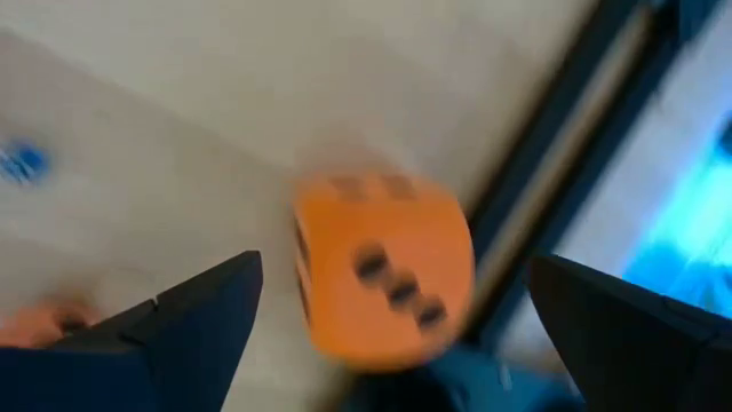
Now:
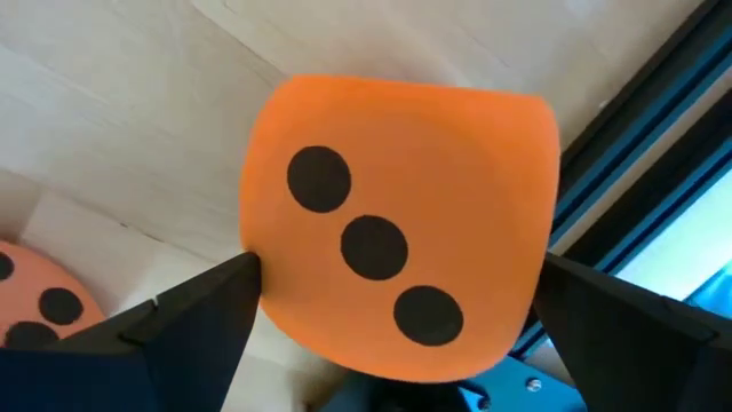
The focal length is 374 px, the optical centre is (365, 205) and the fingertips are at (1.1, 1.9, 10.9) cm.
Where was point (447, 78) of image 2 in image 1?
[389, 156]
